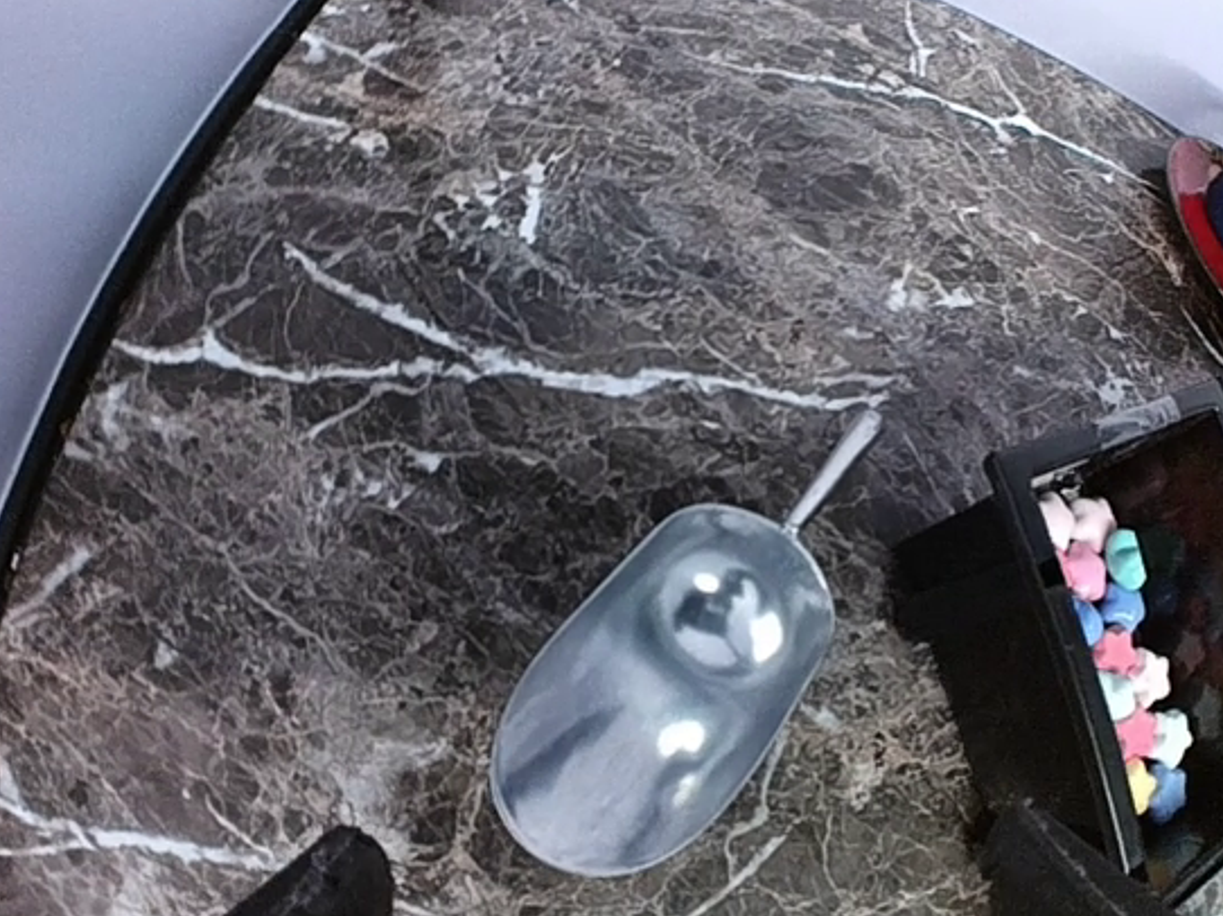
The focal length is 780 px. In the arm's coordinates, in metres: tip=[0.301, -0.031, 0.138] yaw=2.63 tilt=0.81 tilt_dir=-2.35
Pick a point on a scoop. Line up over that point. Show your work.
Scoop: pixel (650, 707)
Where the gripper would land: (607, 820)
Offset right in the image ~ 0.011 m
Offset up in the image ~ 0.026 m
Image right, in the arm's axes = (cos(yaw), sin(yaw)) = (cos(2.63), sin(2.63)) = (-0.872, 0.490)
Image up, in the arm's axes = (-sin(yaw), cos(yaw)) = (-0.490, -0.872)
Move = offset right * image right + offset up * image up = 0.011 * (-0.872, 0.490) + 0.026 * (-0.490, -0.872) = (-0.022, -0.017) m
Goal = tip + move = (0.301, -0.031) + (-0.022, -0.017) = (0.279, -0.048) m
Length of the move = sqrt((-0.022)**2 + (-0.017)**2) = 0.028 m
Already lined up (within 0.02 m)? 0.028 >= 0.02, so no
